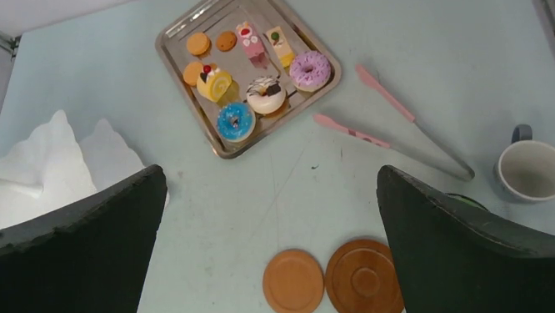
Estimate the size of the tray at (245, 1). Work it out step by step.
Real span ≈ 25.8 cm
Opposite edges: (187, 102), (300, 20)
Span in pixels = √((300 - 187)² + (102 - 20)²) = 140 px
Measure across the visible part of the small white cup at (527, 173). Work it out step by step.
Real span ≈ 7.6 cm
Opposite edges: (506, 199), (551, 146)
Span in pixels = √((551 - 506)² + (199 - 146)²) = 70 px
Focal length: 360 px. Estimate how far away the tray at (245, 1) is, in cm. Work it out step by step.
Depth = focal length · real span / span in pixels = 360 · 25.8 / 140 = 66.3 cm
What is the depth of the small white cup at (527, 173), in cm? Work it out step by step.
Depth = focal length · real span / span in pixels = 360 · 7.6 / 70 = 39.1 cm
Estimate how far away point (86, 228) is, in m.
0.088
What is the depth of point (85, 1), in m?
0.833
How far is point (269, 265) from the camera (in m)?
0.530
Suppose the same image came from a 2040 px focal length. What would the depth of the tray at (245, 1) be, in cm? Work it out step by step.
Depth = focal length · real span / span in pixels = 2040 · 25.8 / 140 = 375.9 cm
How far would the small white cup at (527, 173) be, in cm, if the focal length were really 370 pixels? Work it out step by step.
Depth = focal length · real span / span in pixels = 370 · 7.6 / 70 = 40.2 cm
